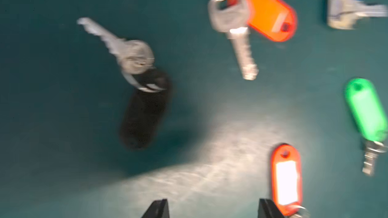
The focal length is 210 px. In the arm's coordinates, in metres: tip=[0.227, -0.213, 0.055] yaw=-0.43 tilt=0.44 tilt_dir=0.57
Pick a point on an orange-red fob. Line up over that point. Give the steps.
Orange-red fob: at (268, 11)
Spot straight below the gripper: (198, 153)
Error right in the picture ≈ 0.045 m
Error up in the picture ≈ 0.087 m
Picture right, in the arm's axes = (cos(yaw), sin(yaw)) = (cos(-0.43), sin(-0.43)) = (0.909, -0.417)
Picture up, in the arm's axes = (-sin(yaw), cos(yaw)) = (0.417, 0.909)
Move = error right * picture right + error up * picture up = 0.045 * (0.909, -0.417) + 0.087 * (0.417, 0.909) = (0.077, 0.060) m
New position = tip + move = (0.227, -0.213) + (0.077, 0.060) = (0.304, -0.153) m
Length of the move = sqrt(0.077^2 + 0.060^2) = 0.098 m
Already lined up (within 0.02 m)? 0.098 >= 0.02, so no
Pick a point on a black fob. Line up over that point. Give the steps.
Black fob: at (145, 107)
Spot straight below the gripper: (198, 153)
Error right in the picture ≈ -0.032 m
Error up in the picture ≈ 0.032 m
Picture right, in the arm's axes = (cos(yaw), sin(yaw)) = (cos(-0.43), sin(-0.43)) = (0.909, -0.417)
Picture up, in the arm's axes = (-sin(yaw), cos(yaw)) = (0.417, 0.909)
Move = error right * picture right + error up * picture up = -0.032 * (0.909, -0.417) + 0.032 * (0.417, 0.909) = (-0.016, 0.042) m
New position = tip + move = (0.227, -0.213) + (-0.016, 0.042) = (0.211, -0.171) m
Length of the move = sqrt((-0.016)^2 + 0.042^2) = 0.045 m
Already lined up (within 0.02 m)? 0.045 >= 0.02, so no
